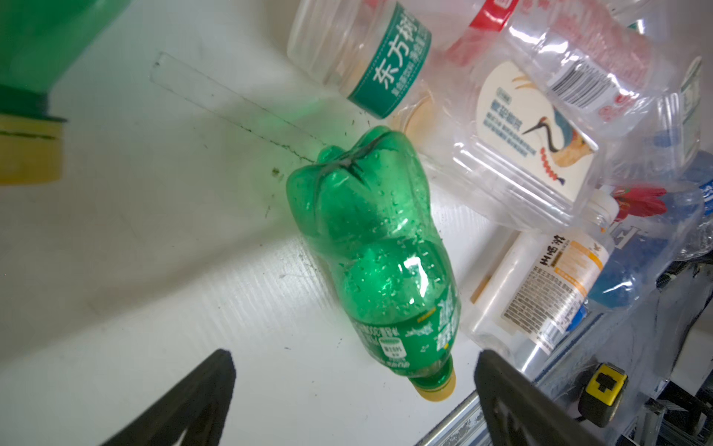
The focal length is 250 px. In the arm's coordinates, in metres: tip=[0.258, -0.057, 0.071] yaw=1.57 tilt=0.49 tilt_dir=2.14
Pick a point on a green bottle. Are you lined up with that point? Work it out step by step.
Green bottle: at (360, 200)
Where the gripper would land: (309, 291)
Gap right in the image ≈ 0.007 m
Gap up in the image ≈ 0.058 m
Image right, in the arm's axes = (cos(yaw), sin(yaw)) = (cos(1.57), sin(1.57)) = (0.001, 1.000)
Image up, in the arm's axes = (-sin(yaw), cos(yaw)) = (-1.000, 0.001)
Move = gap right × image right + gap up × image up = 0.007 × (0.001, 1.000) + 0.058 × (-1.000, 0.001) = (-0.058, 0.007) m
Goal = tip + move = (0.258, -0.057) + (-0.058, 0.007) = (0.200, -0.050) m
Length of the move = √((-0.058)² + 0.007²) = 0.058 m
Lined up (within 0.02 m)? 0.058 ≥ 0.02, so no
